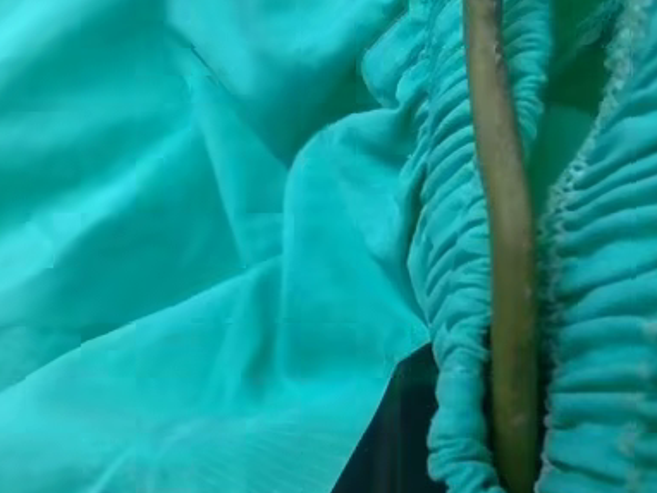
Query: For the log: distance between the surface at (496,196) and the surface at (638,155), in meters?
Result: approximately 0.014 m
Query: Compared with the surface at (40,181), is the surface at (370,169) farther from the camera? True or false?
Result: false
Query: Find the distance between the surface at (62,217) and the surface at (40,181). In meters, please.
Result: approximately 0.014 m
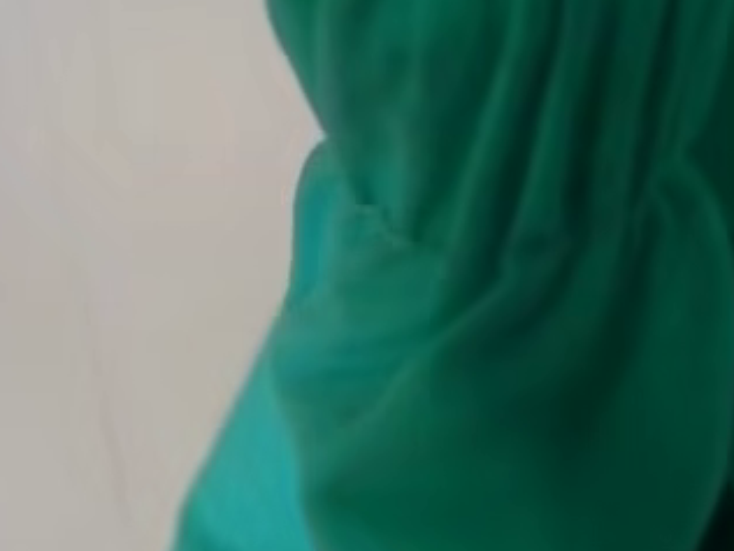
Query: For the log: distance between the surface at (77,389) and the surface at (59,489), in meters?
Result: approximately 0.034 m
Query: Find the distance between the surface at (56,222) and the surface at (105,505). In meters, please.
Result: approximately 0.086 m
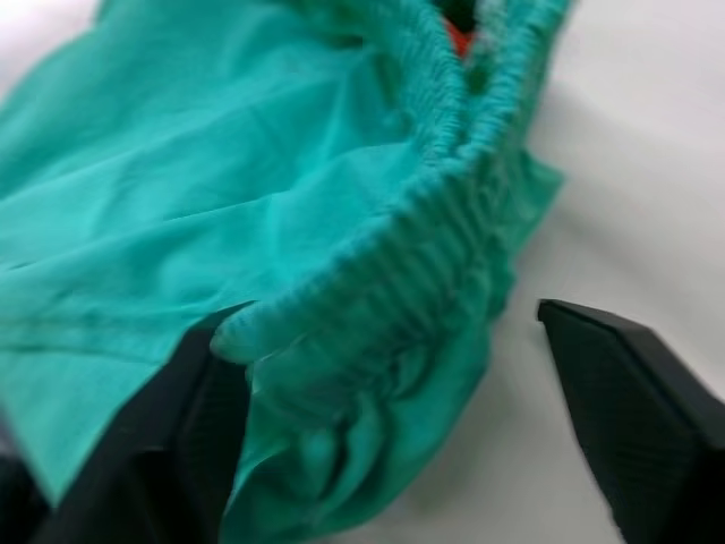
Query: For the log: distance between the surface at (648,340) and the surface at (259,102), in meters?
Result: approximately 0.128 m
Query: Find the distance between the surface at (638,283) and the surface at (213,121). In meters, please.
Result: approximately 0.136 m
